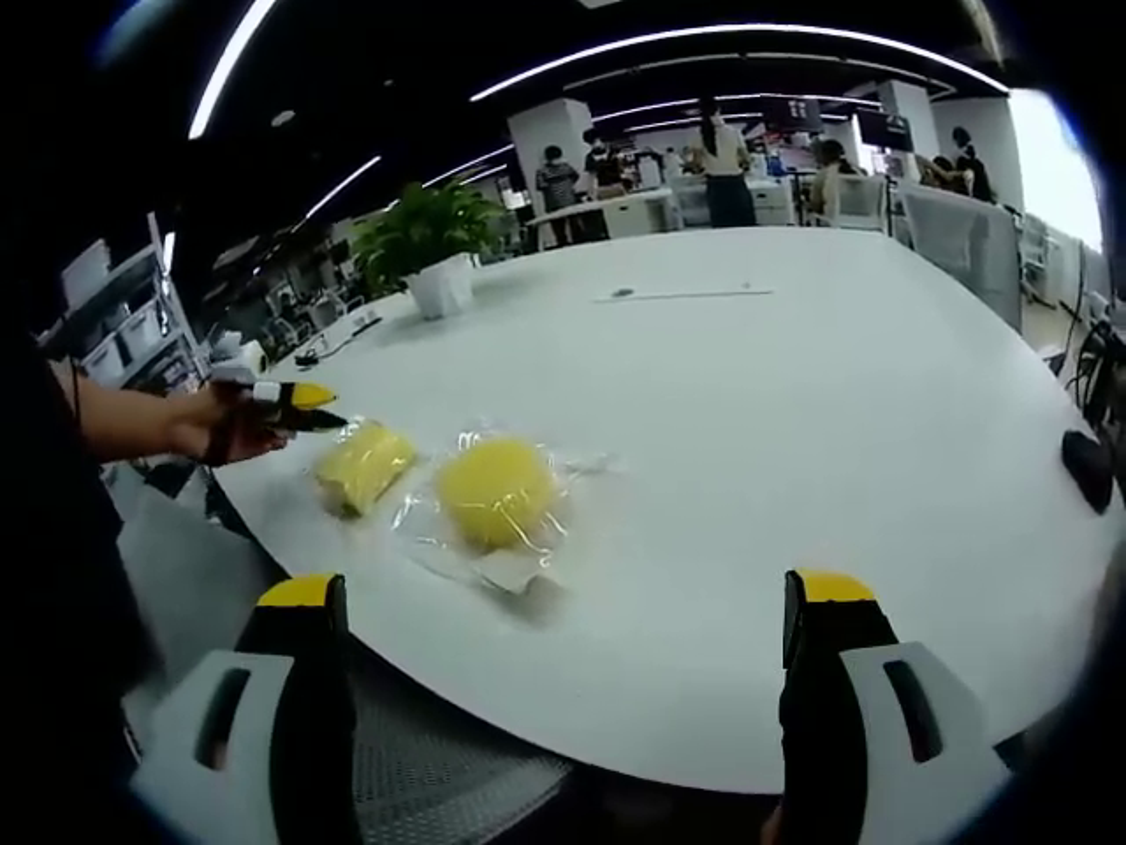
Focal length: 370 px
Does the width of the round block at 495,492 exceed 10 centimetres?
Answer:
No
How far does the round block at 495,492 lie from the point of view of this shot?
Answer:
23 centimetres
